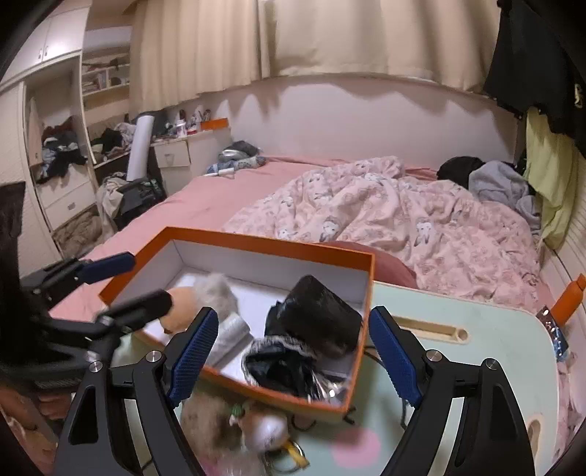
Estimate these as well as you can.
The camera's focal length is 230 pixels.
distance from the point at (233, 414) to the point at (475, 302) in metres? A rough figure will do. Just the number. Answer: 0.27
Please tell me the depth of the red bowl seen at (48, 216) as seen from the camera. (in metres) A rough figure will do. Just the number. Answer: Not in frame.
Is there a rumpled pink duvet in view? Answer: Yes.
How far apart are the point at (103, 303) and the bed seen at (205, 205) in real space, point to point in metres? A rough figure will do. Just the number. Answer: 0.86
